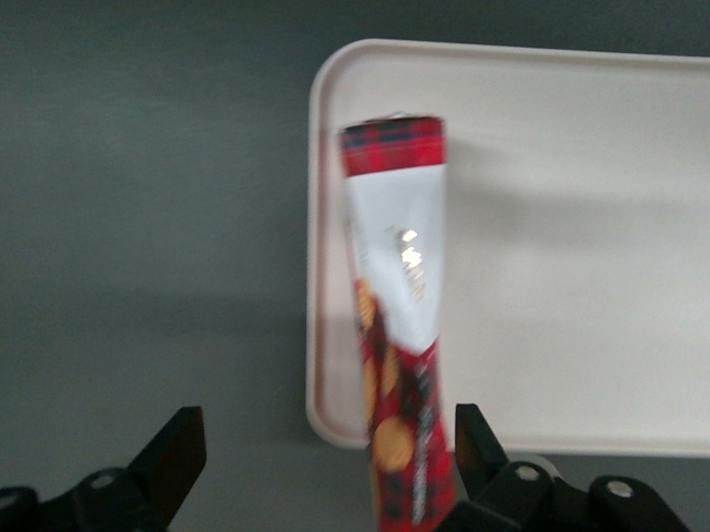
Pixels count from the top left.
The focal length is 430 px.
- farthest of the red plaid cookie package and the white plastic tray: white plastic tray
